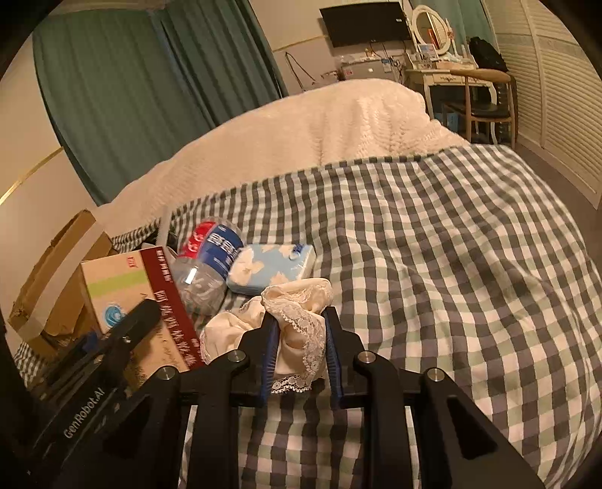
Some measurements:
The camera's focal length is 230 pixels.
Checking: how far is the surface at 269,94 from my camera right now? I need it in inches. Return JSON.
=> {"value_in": 71.7}
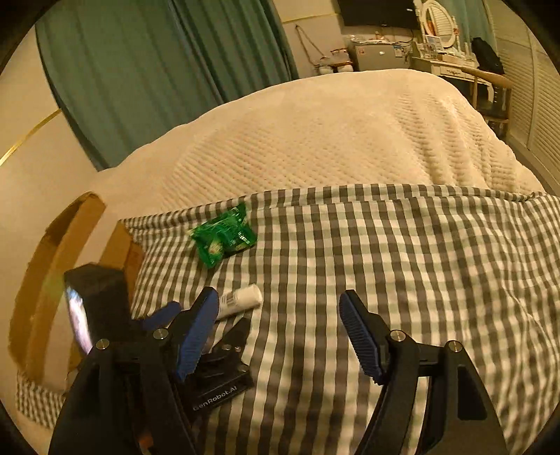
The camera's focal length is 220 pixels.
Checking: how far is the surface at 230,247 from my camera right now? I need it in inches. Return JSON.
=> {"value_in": 9.4}
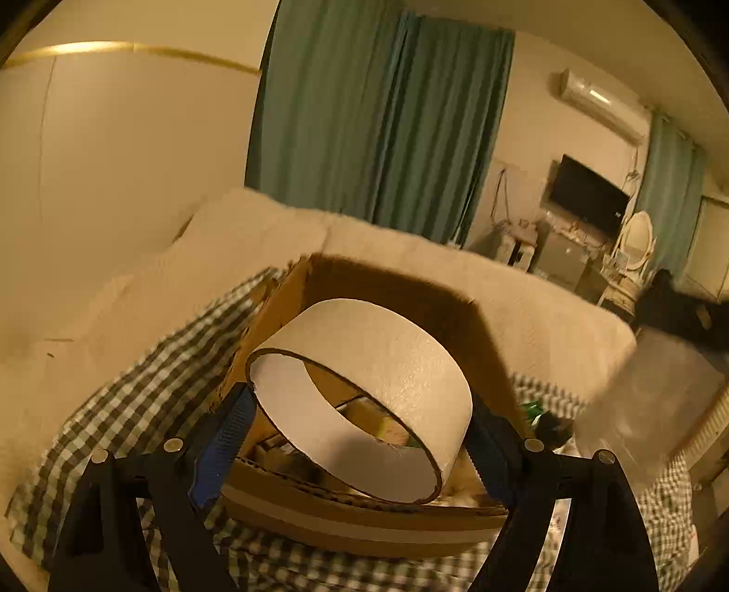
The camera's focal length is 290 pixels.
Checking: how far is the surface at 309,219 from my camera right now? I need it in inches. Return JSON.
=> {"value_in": 28.3}
